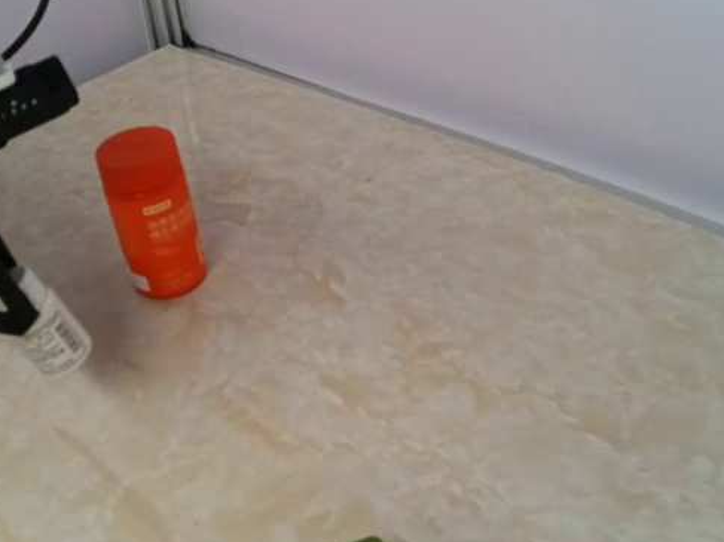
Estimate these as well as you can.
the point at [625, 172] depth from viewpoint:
60.1cm
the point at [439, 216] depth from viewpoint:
56.1cm
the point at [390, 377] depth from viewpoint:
44.1cm
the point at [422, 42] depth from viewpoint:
67.1cm
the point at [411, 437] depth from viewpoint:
40.6cm
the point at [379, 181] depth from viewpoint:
60.2cm
